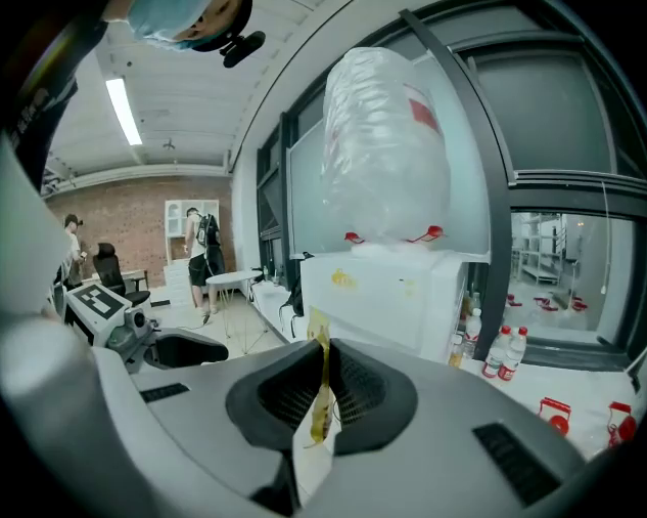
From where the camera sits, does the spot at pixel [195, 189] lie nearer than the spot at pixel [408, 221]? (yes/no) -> No.
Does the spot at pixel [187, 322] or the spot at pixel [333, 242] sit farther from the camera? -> The spot at pixel [187, 322].
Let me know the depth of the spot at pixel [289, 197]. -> Approx. 168 cm.
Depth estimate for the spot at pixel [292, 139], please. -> Approx. 163 cm.
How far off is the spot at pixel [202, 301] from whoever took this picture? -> Approx. 228 cm.
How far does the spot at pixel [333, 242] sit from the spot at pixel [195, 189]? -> Approx. 326 cm.
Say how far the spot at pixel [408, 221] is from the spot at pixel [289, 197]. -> Approx. 168 cm.
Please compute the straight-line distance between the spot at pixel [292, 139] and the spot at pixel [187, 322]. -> Approx. 282 cm.
